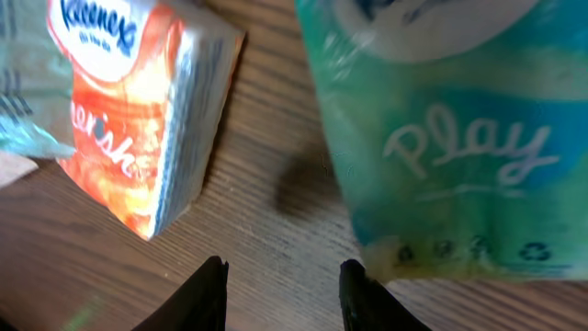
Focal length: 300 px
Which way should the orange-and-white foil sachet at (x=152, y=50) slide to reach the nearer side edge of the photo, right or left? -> left
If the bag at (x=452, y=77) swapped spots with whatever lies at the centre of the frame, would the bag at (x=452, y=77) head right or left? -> left
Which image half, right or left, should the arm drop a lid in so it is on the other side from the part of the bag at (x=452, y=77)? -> left
